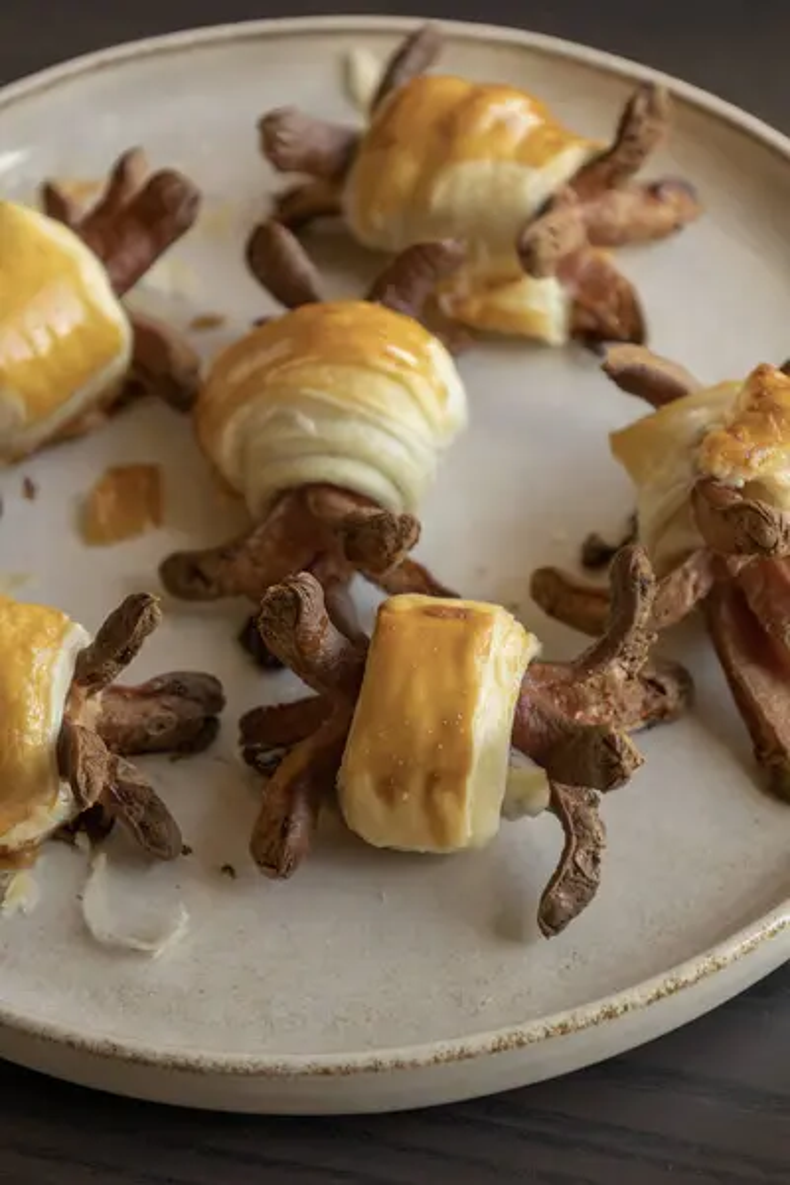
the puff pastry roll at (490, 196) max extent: 0.088 m
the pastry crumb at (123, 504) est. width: 0.014 m
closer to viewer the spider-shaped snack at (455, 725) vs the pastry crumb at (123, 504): The spider-shaped snack
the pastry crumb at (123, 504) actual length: 0.021 m
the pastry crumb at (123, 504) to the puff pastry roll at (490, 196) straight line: 0.098 m
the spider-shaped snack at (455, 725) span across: 0.076 m
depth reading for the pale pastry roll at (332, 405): 0.477 m
